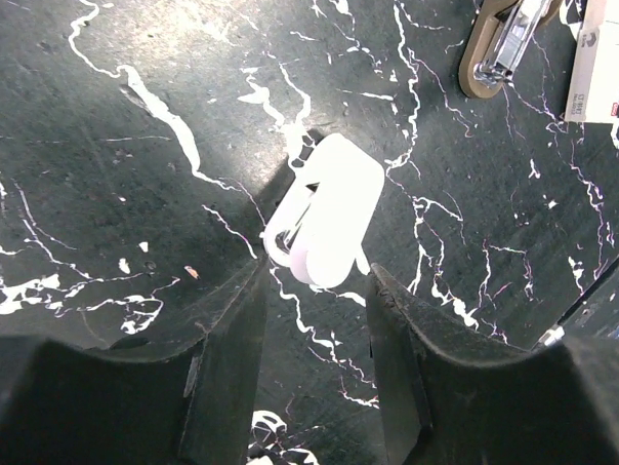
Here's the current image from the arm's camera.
the stapler at (523,0) along-axis offset from the jaw tips (millimetres): 128
TCP lateral offset to the stapler at (523,0) (millimetres): 101 right
